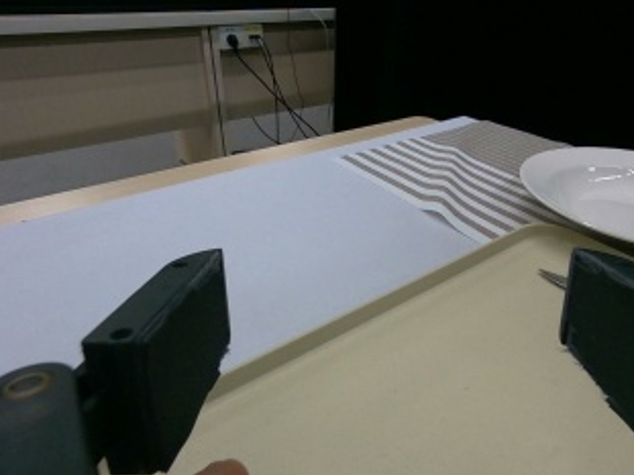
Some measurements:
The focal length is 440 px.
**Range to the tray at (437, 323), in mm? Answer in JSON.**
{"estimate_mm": 286}

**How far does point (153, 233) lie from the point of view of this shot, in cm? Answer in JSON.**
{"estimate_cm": 40.3}

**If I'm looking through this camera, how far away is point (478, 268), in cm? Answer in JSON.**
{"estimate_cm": 33.6}

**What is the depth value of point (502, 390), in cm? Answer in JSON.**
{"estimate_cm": 23.9}

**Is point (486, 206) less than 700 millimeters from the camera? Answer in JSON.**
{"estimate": true}

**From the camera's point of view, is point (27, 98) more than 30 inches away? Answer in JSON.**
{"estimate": true}

